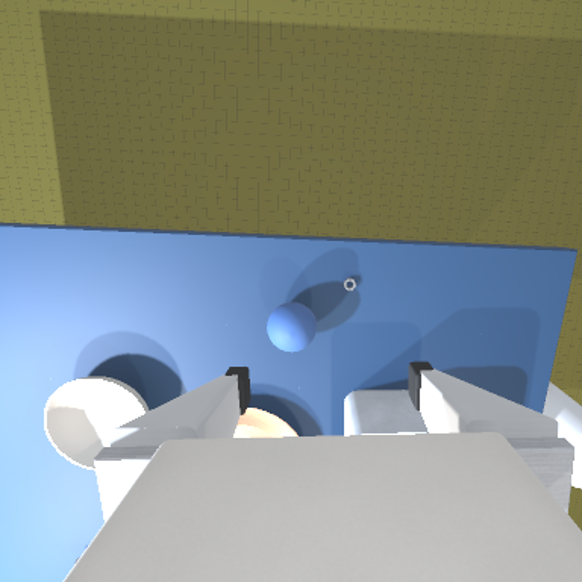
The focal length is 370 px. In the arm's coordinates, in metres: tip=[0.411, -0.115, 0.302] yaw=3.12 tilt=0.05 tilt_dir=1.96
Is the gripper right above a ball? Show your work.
Ball: pixel (291, 326)
Spot straight below the gripper: (320, 271)
Error right in the picture ≈ -0.034 m
Error up in the picture ≈ -0.047 m
Picture right, in the arm's axes = (cos(yaw), sin(yaw)) = (cos(3.12), sin(3.12)) = (-1.000, 0.022)
Picture up, in the arm's axes = (-sin(yaw), cos(yaw)) = (-0.022, -1.000)
Move = error right × picture right + error up × picture up = -0.034 × (-1.000, 0.022) + (-0.047) × (-0.022, -1.000) = (0.035, 0.046) m
Goal = tip + move = (0.411, -0.115) + (0.035, 0.046) = (0.446, -0.069) m
Length of the move = √(0.035² + 0.046²) = 0.058 m
Lined up (within 0.02 m)? 0.058 ≥ 0.02, so no
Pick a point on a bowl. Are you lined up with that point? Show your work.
Bowl: pixel (88, 416)
Spot straight below the gripper: (320, 271)
Error right in the picture ≈ -0.306 m
Error up in the picture ≈ -0.176 m
Picture right, in the arm's axes = (cos(yaw), sin(yaw)) = (cos(3.12), sin(3.12)) = (-1.000, 0.022)
Picture up, in the arm's axes = (-sin(yaw), cos(yaw)) = (-0.022, -1.000)
Move = error right × picture right + error up × picture up = -0.306 × (-1.000, 0.022) + (-0.176) × (-0.022, -1.000) = (0.310, 0.169) m
Goal = tip + move = (0.411, -0.115) + (0.310, 0.169) = (0.721, 0.054) m
Length of the move = √(0.310² + 0.169²) = 0.353 m
Lined up (within 0.02 m)? 0.353 ≥ 0.02, so no
